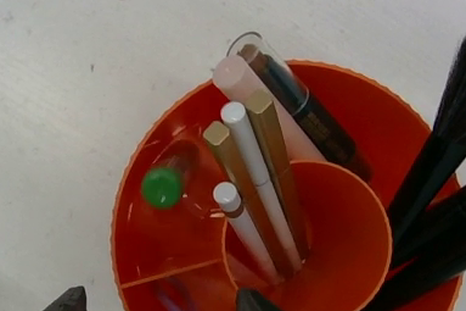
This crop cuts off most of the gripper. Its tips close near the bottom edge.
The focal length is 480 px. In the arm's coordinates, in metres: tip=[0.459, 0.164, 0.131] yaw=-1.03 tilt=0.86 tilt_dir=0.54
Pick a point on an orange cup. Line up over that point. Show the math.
Orange cup: at (178, 245)
Going straight down, the gripper lands at: (161, 282)
Offset right in the image ≈ 0.008 m
Offset up in the image ≈ 0.015 m
Image right, in the arm's axes = (cos(yaw), sin(yaw)) = (cos(-1.03), sin(-1.03)) = (0.515, -0.857)
Image up, in the arm's axes = (-sin(yaw), cos(yaw)) = (0.857, 0.515)
Move = offset right * image right + offset up * image up = 0.008 * (0.515, -0.857) + 0.015 * (0.857, 0.515) = (0.017, 0.001) m
New position = tip + move = (0.459, 0.164) + (0.017, 0.001) = (0.476, 0.165) m
Length of the move = sqrt(0.017^2 + 0.001^2) = 0.017 m
Lined up before moving (within 0.02 m)? 0.017 < 0.02, so yes
